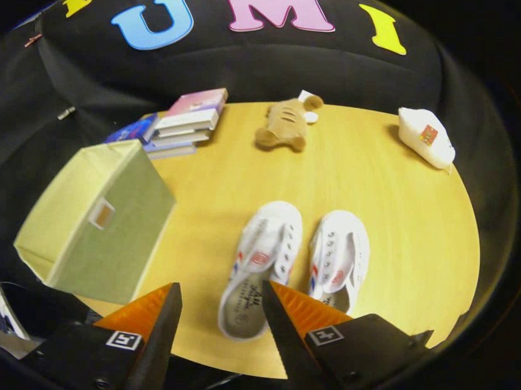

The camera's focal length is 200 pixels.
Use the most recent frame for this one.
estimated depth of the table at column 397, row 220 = 0.309 m
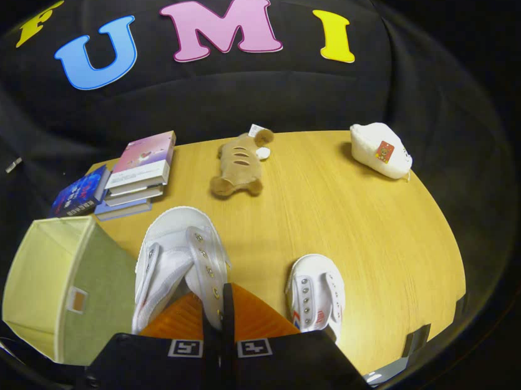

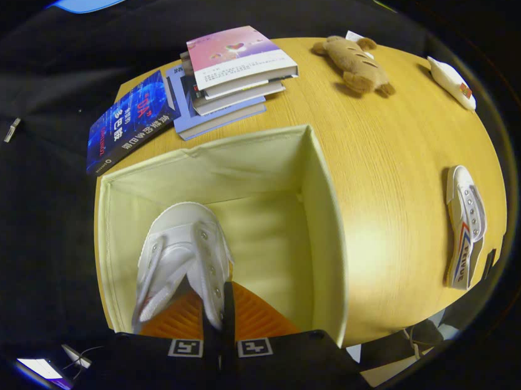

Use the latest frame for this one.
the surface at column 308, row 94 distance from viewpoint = 0.348 m
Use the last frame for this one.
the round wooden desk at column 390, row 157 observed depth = 0.298 m
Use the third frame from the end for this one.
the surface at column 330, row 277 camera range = 0.219 m
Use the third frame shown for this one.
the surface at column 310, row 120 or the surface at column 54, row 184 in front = The surface at column 310, row 120
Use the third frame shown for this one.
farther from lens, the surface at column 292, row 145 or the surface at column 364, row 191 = The surface at column 364, row 191
